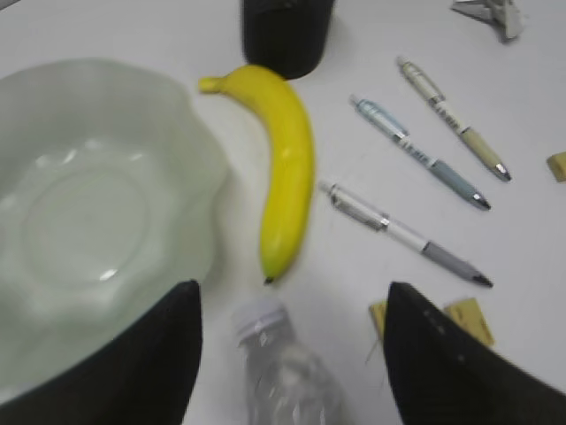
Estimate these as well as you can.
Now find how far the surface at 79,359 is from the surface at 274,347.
Going straight from the surface at 274,347 to the surface at 79,359 covers 11.2 cm.

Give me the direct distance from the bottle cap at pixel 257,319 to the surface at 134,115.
The segment joining the bottle cap at pixel 257,319 and the surface at 134,115 has a length of 18.1 cm.

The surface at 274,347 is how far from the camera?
The camera sees the surface at 274,347 at a depth of 25.7 cm.

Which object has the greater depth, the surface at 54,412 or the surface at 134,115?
Between the surface at 54,412 and the surface at 134,115, the more distant from the lens is the surface at 134,115.

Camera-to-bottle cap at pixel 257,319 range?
From where the picture was taken, the bottle cap at pixel 257,319 is about 26.6 cm away.

